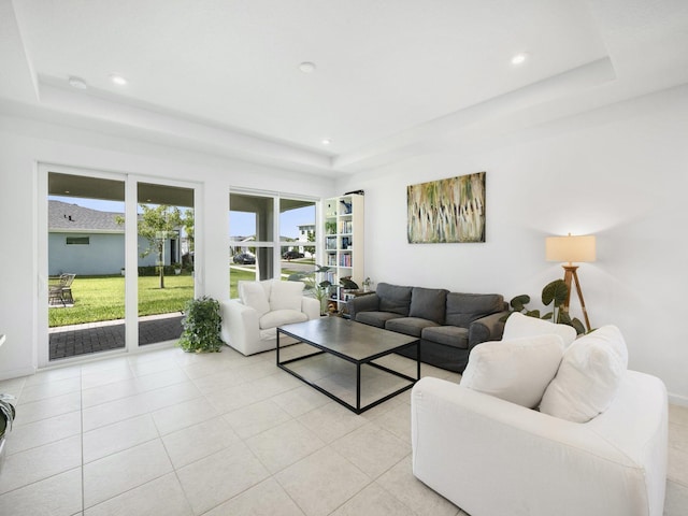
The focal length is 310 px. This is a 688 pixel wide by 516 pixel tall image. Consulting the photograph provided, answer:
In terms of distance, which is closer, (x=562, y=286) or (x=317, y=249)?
(x=562, y=286)

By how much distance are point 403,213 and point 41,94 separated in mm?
4595

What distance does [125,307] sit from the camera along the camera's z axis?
4.14 m

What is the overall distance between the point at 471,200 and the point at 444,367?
2.25m

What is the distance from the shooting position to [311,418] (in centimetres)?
259

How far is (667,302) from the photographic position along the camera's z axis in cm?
293

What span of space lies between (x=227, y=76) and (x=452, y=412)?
333 cm

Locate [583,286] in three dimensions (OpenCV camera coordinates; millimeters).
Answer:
(2609, 311, 3393)

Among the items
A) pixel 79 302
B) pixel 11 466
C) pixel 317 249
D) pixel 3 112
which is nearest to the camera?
pixel 11 466

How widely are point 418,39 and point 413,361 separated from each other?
3370 millimetres

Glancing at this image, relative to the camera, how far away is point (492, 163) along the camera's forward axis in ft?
13.4

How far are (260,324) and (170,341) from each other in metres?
1.46

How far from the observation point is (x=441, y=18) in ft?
7.29

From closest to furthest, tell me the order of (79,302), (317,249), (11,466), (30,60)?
(11,466), (30,60), (79,302), (317,249)

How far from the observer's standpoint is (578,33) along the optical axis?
2.37 m

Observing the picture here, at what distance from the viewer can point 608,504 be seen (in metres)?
1.13

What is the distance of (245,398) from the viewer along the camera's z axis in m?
2.93

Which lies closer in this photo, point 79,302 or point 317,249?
point 79,302

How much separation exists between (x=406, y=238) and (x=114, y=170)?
4203 mm

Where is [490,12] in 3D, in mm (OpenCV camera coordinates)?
(1020, -1708, 2162)

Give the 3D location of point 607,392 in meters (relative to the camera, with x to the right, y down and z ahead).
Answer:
(1.19, 0.61, 1.40)

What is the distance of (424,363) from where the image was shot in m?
3.82
